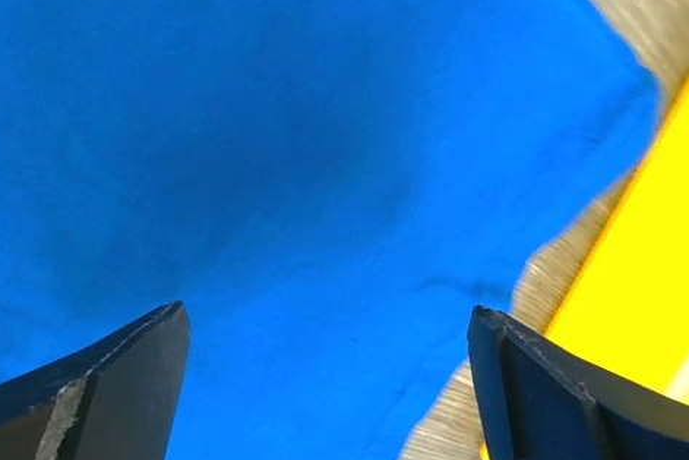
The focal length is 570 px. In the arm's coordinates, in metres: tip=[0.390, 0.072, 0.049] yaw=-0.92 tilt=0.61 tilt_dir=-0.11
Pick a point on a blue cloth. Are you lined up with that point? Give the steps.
Blue cloth: at (310, 122)
Going straight down, the gripper lands at: (285, 270)
Gap right in the picture ≈ 0.008 m
Gap up in the picture ≈ 0.045 m
Picture right, in the arm's axes = (cos(yaw), sin(yaw)) = (cos(-0.92), sin(-0.92)) = (0.606, -0.796)
Picture up, in the arm's axes = (-sin(yaw), cos(yaw)) = (0.796, 0.606)
Move = gap right · picture right + gap up · picture up = 0.008 · (0.606, -0.796) + 0.045 · (0.796, 0.606) = (0.041, 0.021) m
Goal = tip + move = (0.390, 0.072) + (0.041, 0.021) = (0.431, 0.093) m
Length of the move = √(0.041² + 0.021²) = 0.046 m
Lined up (within 0.02 m)? 0.046 ≥ 0.02, so no
